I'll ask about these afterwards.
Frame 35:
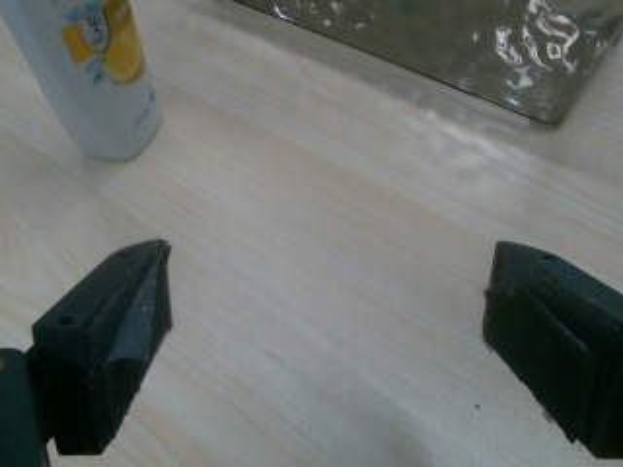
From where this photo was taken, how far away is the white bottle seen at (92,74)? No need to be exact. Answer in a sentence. Its depth is about 16 cm.
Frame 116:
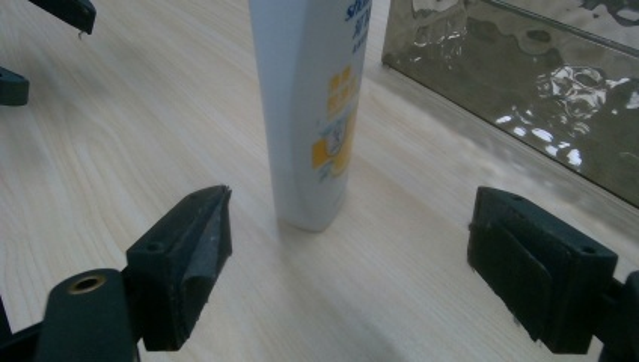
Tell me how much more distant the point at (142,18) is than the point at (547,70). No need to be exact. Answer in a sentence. I'd say 15 cm.
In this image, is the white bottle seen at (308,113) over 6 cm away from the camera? Yes
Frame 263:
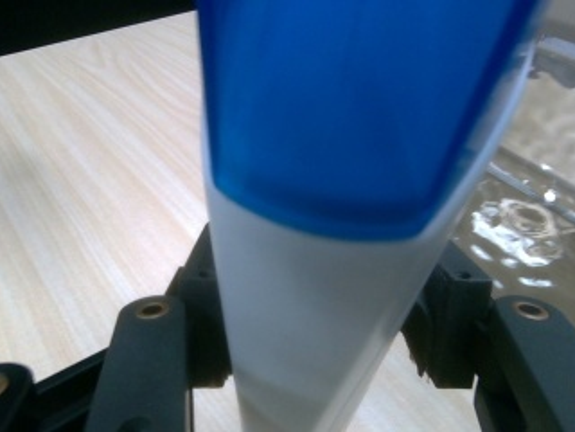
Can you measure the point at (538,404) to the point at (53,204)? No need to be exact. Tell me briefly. Looks like 27 cm.
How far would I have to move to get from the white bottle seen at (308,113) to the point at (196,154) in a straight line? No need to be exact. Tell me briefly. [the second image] Around 13 cm.
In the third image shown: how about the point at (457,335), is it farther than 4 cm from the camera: Yes
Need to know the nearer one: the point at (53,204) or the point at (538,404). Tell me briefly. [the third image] the point at (538,404)
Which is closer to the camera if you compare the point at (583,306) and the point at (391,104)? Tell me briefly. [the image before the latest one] Looks like the point at (583,306).
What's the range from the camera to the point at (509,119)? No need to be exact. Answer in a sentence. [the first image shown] I'd estimate 23 cm.
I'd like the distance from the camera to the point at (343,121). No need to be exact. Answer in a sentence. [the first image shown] It's 23 cm away.
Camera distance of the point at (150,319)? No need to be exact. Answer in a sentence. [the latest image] It's roughly 7 cm from the lens.
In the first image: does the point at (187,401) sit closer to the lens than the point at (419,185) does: Yes
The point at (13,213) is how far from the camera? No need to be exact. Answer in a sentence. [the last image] It's 24 cm away.
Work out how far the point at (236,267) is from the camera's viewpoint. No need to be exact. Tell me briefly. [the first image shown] Approximately 17 cm.
